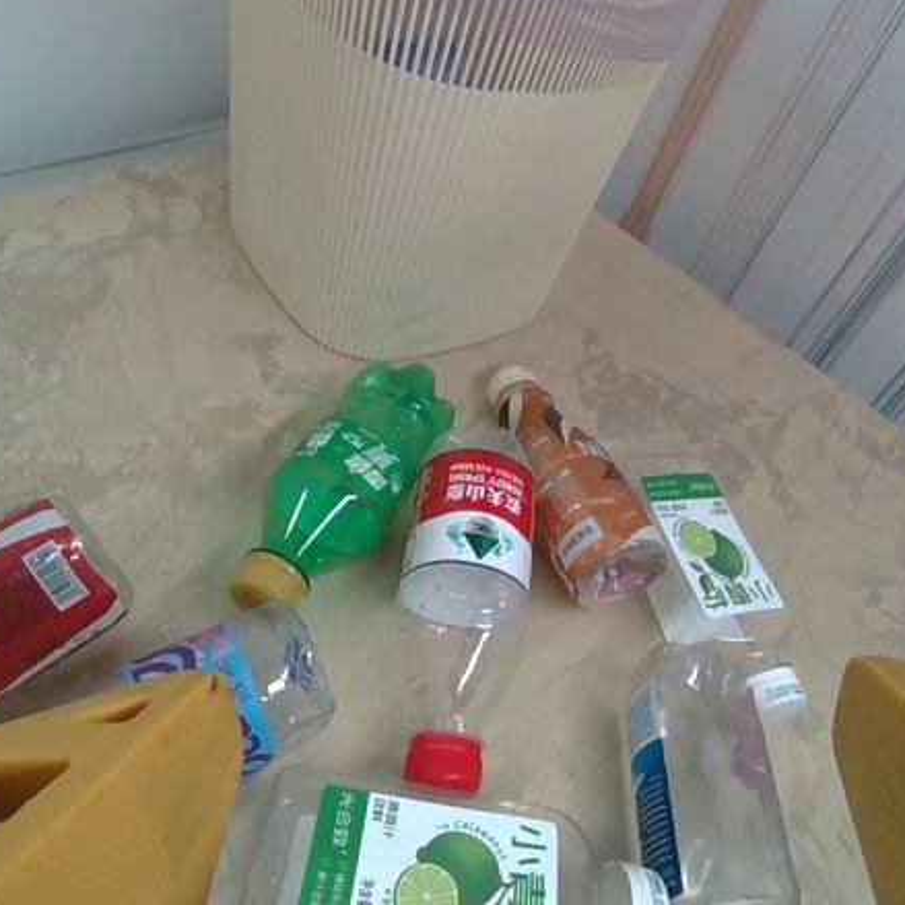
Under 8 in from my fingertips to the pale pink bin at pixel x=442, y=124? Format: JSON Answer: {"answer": false}
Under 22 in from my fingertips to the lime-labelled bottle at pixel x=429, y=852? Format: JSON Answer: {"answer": true}
